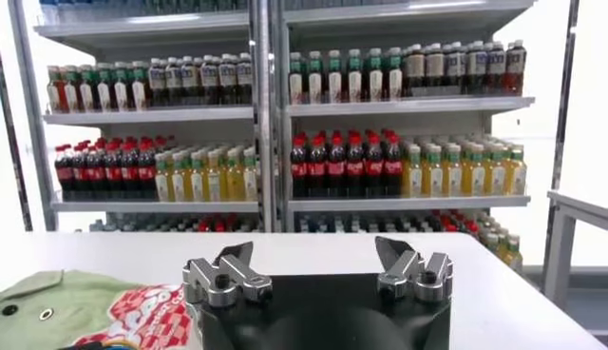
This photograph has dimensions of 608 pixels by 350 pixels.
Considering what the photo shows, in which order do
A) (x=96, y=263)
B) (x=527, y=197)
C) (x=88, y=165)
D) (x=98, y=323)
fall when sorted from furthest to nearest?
(x=88, y=165) > (x=527, y=197) > (x=96, y=263) > (x=98, y=323)

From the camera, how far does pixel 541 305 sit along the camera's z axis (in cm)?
40.3

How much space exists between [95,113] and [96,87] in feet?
0.362

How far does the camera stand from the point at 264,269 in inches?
20.39

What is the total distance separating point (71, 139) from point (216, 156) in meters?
1.329

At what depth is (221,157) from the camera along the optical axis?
125.8 cm

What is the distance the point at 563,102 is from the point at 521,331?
1.155 metres

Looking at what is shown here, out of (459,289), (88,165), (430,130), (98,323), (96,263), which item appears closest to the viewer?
(98,323)

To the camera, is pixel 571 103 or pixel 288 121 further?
pixel 571 103

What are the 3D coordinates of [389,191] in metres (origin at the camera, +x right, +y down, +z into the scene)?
(0.314, 0.049, 1.199)

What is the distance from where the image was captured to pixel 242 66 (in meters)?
1.197

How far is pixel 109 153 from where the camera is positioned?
1.263m

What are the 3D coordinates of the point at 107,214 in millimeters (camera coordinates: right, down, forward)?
(-964, 172, 1511)

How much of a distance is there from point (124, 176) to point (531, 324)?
1343mm

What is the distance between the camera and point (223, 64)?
119.6 cm

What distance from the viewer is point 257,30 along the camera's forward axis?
1.018 meters

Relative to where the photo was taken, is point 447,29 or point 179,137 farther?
point 179,137

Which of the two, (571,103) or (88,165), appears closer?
(88,165)

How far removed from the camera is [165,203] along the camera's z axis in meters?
1.236

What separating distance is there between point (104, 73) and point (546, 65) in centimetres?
189.5

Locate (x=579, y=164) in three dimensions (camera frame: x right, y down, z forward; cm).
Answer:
(134.1, -7.2, 153.6)

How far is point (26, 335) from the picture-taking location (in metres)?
0.366

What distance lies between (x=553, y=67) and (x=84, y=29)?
200.5 cm
